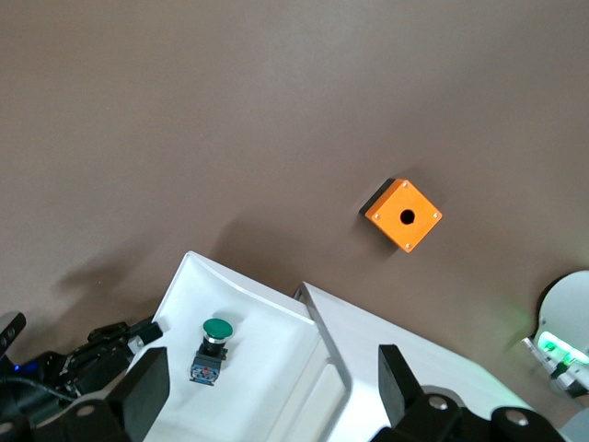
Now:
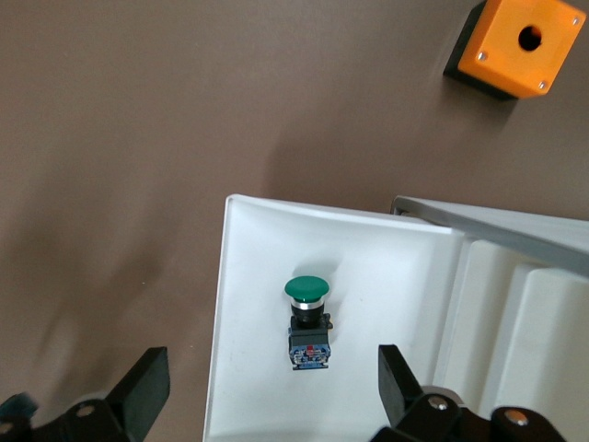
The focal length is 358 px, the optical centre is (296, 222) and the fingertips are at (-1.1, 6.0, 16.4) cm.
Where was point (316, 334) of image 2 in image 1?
[213, 361]
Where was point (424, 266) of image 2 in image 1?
[299, 337]
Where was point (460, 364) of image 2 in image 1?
[293, 408]
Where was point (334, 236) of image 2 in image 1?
[248, 299]
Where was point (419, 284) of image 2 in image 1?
[292, 348]
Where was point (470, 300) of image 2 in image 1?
[311, 370]
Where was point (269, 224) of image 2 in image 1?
[208, 278]
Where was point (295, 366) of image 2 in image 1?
[192, 378]
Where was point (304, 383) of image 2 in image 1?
[194, 392]
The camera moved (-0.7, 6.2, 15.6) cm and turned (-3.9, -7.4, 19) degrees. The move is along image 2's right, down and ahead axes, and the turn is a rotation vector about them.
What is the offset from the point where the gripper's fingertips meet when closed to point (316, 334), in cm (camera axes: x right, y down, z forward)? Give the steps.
Match in image 1: (213, 361)
Lens distortion: small, but there's too little parallax to triangulate reliably
Estimated depth ≈ 30.4 cm
Right of the camera = (x - centre x) * depth / focal length = (316 - 296) * 30.4 / 358 = 1.7 cm
Down from the camera = (y - centre y) * depth / focal length = (334 - 222) * 30.4 / 358 = 9.5 cm
From the fingertips = (right, down, depth) - fingertips = (1.7, 9.5, 30.4) - (-1.1, 6.0, 16.4) = (2.8, 3.5, 14.0) cm
Between the fingers? no
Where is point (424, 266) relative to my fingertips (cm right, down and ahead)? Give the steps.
Match in image 1: (299, 337)
Lens distortion: small
With the camera's turn undone = (299, 337) rotated by (3.9, 7.4, -19) degrees = (378, 298)
Shift in x = 378 - 424 = -46 px
Pixels from centre = 378 - 296 = 82 px
Depth = (focal length * move right - pixels from centre * move ahead) / shift = (358 * (-0.7) - 82 * 15.6) / (-46) = (-250.6 - 1279.2) / (-46) = -1529.8 / (-46) = 33.3 cm
Right of the camera = (x - centre x) * depth / focal length = (424 - 296) * 33.3 / 358 = 11.9 cm
Down from the camera = (y - centre y) * depth / focal length = (266 - 222) * 33.3 / 358 = 4.1 cm
From the fingertips = (right, down, depth) - fingertips = (11.9, 4.1, 33.3) - (-1.1, 6.0, 16.4) = (13.0, -1.9, 16.9) cm
Between the fingers? no
